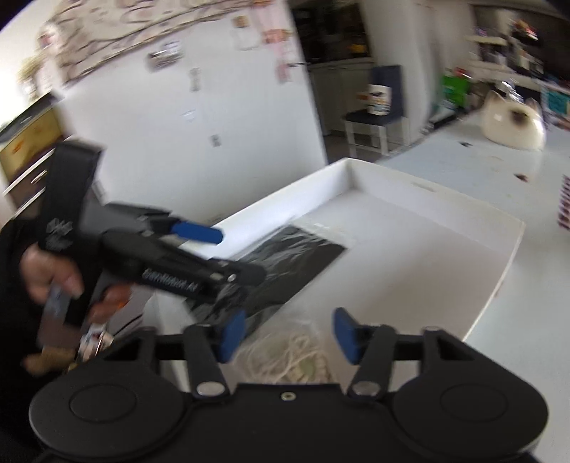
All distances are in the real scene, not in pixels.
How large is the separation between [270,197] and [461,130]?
1.847ft

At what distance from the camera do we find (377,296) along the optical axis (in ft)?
0.803

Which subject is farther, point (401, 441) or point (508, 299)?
point (508, 299)

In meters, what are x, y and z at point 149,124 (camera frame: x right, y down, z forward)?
(-0.603, -0.523, 0.926)

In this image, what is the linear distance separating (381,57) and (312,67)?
956 mm

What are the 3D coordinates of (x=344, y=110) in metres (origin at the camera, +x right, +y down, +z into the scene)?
(0.566, -1.442, 2.506)

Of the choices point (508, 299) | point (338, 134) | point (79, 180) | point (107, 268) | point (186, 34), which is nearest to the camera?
point (79, 180)

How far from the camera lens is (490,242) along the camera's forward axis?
241 millimetres

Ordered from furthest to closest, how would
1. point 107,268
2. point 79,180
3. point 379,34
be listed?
1. point 379,34
2. point 107,268
3. point 79,180

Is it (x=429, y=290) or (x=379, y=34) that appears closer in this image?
(x=429, y=290)

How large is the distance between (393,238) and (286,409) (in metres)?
0.283

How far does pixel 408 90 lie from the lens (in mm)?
1753

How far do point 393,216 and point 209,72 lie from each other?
1087mm

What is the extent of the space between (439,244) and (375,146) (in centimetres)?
228.5

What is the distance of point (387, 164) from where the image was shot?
1.518 feet

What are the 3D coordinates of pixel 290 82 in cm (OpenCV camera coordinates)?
(-0.3, -85.1, 117.8)

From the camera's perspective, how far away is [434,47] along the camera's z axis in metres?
1.542

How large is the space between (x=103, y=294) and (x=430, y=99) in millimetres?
2450

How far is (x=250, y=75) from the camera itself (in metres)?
1.060

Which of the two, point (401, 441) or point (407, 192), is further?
point (407, 192)

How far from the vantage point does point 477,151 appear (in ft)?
1.439

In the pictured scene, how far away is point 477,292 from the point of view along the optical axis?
21.1 centimetres

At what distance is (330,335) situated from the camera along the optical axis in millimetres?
224
